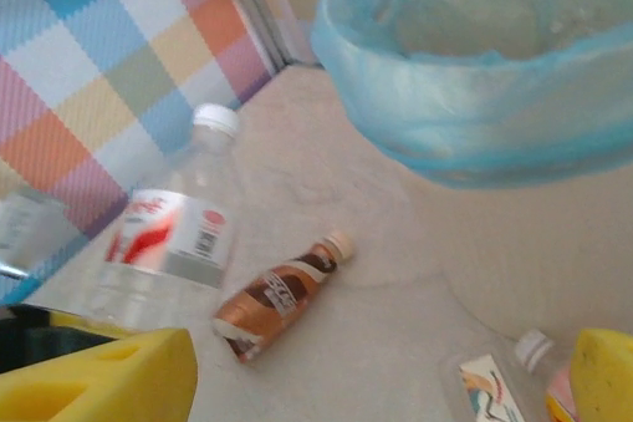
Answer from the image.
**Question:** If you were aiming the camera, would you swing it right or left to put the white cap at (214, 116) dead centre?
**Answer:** Left.

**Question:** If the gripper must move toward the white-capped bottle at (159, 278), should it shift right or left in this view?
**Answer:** Left.

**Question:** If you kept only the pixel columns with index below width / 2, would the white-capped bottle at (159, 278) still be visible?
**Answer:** Yes.

